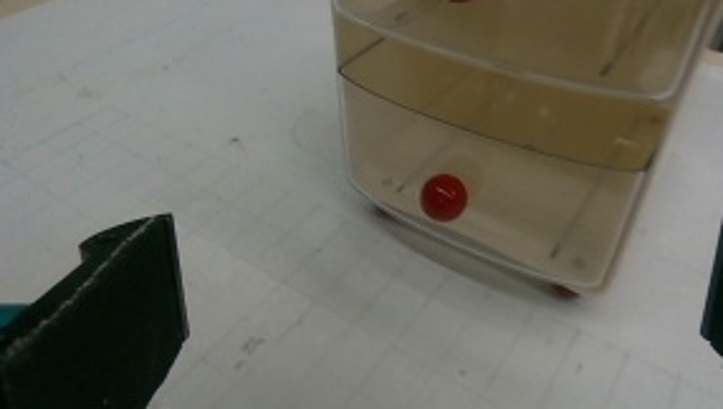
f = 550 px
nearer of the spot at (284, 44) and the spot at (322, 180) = spot at (322, 180)
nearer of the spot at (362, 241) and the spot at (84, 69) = spot at (362, 241)
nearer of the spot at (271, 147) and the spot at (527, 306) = spot at (527, 306)
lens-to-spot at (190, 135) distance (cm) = 33.3
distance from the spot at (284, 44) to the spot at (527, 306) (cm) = 28.5
